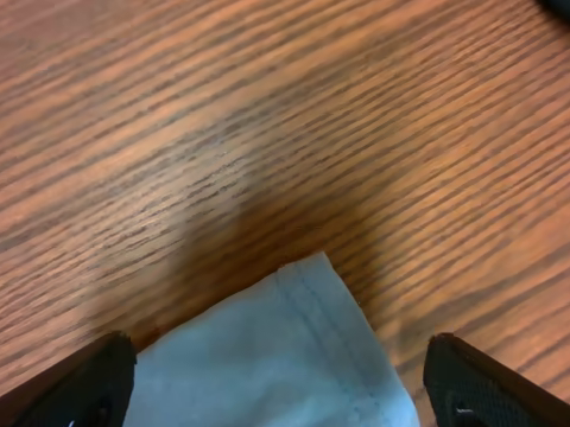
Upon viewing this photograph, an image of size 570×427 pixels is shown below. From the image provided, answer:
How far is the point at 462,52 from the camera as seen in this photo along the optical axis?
5.08 inches

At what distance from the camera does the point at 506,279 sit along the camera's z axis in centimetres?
12.9

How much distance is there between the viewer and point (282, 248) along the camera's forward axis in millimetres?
122

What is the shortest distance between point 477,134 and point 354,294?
68mm

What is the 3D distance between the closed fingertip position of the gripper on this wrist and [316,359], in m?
0.026

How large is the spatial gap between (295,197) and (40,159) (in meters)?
0.079

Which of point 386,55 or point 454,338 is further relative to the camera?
point 386,55

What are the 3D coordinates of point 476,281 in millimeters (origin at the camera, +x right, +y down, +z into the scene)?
(63, 23, 128)

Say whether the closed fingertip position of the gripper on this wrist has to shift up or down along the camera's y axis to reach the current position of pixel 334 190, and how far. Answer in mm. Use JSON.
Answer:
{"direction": "up", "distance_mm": 42}

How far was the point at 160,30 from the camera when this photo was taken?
0.392 feet

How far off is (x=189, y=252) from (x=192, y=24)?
7.2cm

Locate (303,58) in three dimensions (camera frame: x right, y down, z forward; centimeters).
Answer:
(0.6, -5.0, 12.4)

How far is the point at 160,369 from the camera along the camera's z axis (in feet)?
0.370

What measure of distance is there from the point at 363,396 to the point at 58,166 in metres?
0.116

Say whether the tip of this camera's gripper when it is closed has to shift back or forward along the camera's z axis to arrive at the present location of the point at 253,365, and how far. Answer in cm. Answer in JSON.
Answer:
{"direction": "forward", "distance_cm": 2.0}

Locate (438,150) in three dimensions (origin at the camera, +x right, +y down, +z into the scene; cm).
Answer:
(5.1, -2.1, 12.8)

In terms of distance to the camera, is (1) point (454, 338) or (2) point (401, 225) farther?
(2) point (401, 225)

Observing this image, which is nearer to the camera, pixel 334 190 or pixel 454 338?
pixel 454 338

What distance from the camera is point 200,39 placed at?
0.121 m

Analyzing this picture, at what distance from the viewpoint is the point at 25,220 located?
0.376 ft

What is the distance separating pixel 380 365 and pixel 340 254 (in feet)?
0.118

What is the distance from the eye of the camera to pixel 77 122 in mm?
117

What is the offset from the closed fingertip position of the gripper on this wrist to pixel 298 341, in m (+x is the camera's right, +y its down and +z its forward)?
(0.006, 0.004, 0.022)

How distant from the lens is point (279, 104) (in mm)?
123
